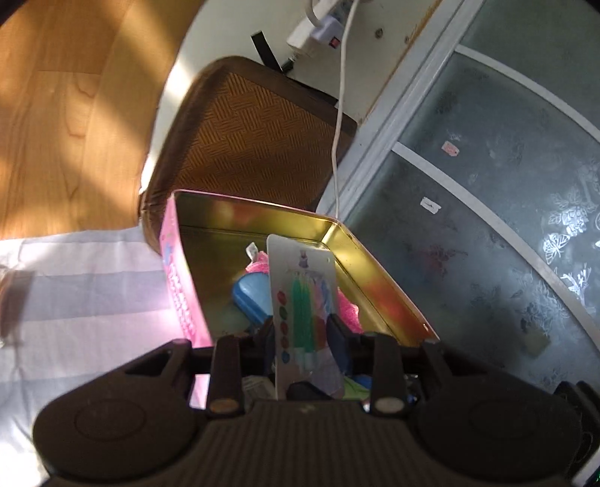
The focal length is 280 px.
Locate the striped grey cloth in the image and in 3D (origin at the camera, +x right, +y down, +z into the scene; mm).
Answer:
(75, 299), at (-228, 41, 203)

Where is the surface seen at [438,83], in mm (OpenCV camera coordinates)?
(268, -357, 444)

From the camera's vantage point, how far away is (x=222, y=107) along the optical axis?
0.326 metres

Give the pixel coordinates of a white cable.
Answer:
(338, 124)

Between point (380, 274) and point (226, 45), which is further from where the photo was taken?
point (380, 274)

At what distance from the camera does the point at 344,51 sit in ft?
0.925

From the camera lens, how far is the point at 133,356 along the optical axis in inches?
7.88

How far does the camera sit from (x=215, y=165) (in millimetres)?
389

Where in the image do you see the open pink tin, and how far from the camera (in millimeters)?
(176, 262), 250 millimeters

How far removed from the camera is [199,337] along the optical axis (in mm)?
193

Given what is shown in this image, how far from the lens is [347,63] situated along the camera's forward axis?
41.2 cm

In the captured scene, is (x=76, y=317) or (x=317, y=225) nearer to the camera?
(x=76, y=317)

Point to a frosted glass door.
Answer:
(506, 187)

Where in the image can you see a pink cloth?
[346,304]

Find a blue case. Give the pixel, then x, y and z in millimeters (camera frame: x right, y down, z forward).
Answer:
(251, 295), at (-59, 40, 294)

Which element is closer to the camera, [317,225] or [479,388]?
[479,388]

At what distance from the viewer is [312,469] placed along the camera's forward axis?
0.135 feet

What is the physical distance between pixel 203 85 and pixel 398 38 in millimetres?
418

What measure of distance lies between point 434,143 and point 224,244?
0.425 m

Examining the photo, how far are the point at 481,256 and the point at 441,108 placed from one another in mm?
296

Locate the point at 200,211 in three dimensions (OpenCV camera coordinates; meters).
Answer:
(-0.147, -0.065, 0.365)

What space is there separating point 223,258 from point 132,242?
12.9 centimetres

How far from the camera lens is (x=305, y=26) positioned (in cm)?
28.8
